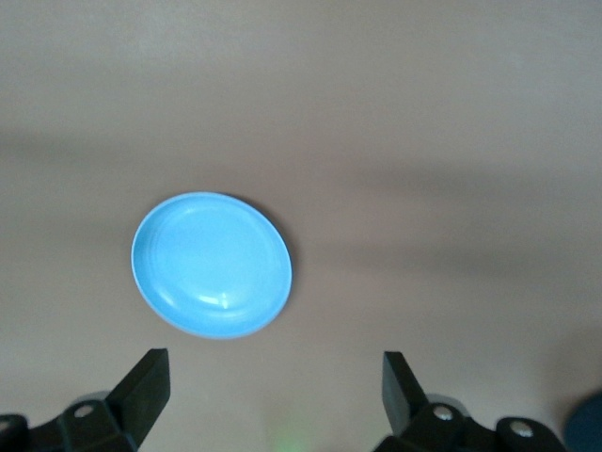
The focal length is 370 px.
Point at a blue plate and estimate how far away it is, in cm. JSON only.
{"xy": [212, 268], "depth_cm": 46.6}
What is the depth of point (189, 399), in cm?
55.4
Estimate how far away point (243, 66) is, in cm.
38.1
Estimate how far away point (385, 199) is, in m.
0.426
